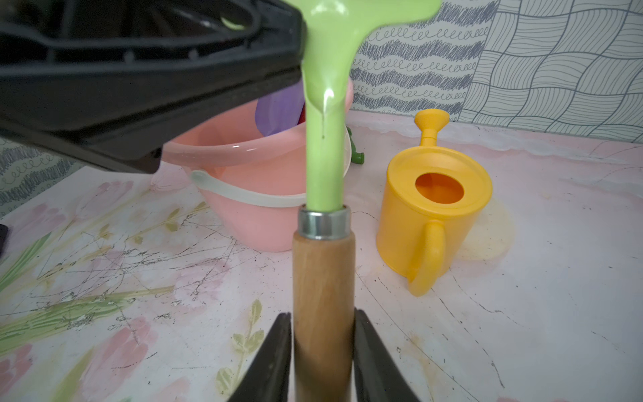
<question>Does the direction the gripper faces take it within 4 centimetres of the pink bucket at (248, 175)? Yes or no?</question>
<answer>no</answer>
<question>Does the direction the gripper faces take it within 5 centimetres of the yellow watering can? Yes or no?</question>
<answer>no</answer>
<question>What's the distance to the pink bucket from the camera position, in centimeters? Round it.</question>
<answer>19</answer>
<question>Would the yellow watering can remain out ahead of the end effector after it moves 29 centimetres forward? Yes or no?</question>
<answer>no</answer>
